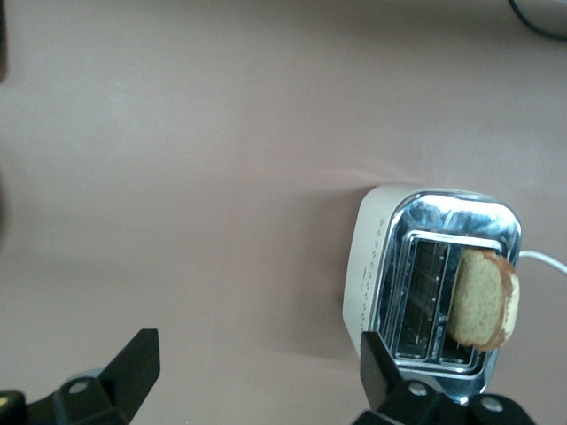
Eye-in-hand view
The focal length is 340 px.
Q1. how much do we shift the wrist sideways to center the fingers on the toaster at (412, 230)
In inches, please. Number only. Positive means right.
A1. 5.9

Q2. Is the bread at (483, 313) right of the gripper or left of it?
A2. right

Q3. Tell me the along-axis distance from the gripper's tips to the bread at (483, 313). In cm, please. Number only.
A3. 18.8

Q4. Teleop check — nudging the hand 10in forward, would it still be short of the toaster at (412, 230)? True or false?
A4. false

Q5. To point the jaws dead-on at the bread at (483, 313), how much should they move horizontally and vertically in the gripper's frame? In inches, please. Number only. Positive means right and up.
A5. [8.7, -2.7]

